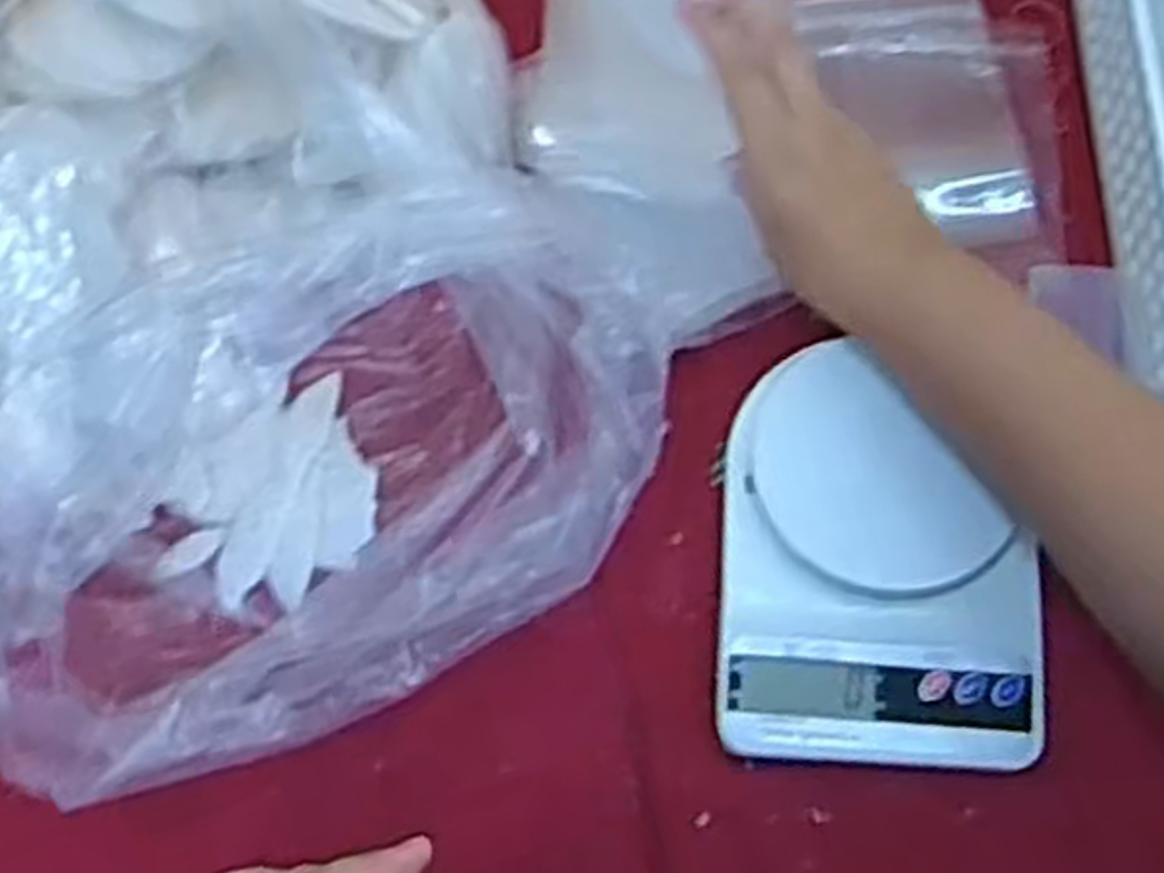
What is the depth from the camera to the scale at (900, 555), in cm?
57.7
